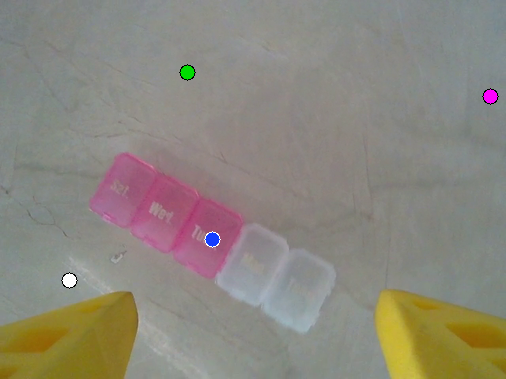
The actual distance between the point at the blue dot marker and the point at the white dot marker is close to 10 cm.
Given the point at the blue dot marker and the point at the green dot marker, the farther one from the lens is the point at the green dot marker.
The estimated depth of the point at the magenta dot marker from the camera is 19 cm.
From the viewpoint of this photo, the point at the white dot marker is 20 cm away.
